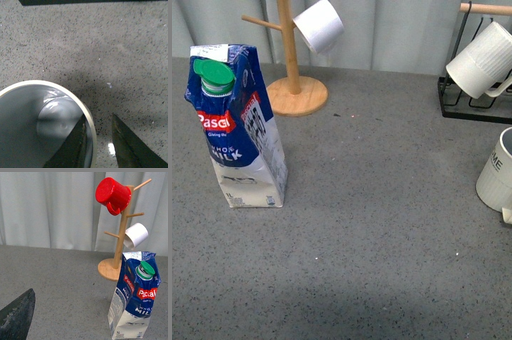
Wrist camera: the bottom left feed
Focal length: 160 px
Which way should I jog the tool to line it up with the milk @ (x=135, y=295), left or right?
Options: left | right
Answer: right
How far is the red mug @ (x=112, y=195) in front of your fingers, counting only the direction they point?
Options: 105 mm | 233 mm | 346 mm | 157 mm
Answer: 346 mm
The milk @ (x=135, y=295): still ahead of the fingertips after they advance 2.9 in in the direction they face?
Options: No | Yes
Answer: Yes
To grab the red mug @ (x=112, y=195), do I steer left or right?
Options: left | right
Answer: right
